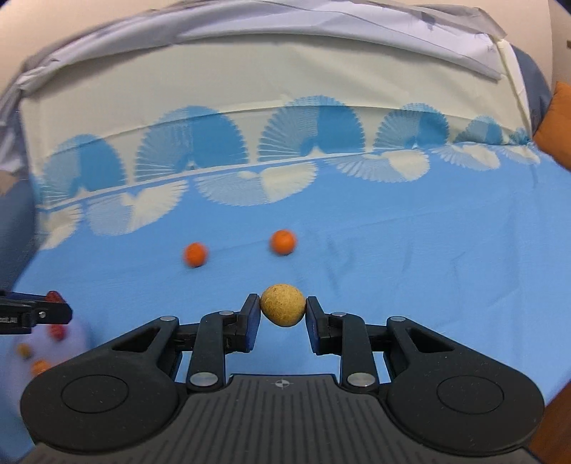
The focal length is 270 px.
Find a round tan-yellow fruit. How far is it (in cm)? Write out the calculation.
Position in the image: (282, 303)
Endpoints: (282, 283), (282, 326)
Size in the image = 326 − 283 = 43 px
Actual size ≈ 2.2 cm
Depth = focal length × actual size / size in the image = 270 × 2.2 / 43 = 13.8 cm
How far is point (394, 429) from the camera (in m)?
0.039
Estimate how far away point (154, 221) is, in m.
0.495
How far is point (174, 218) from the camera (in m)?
0.494
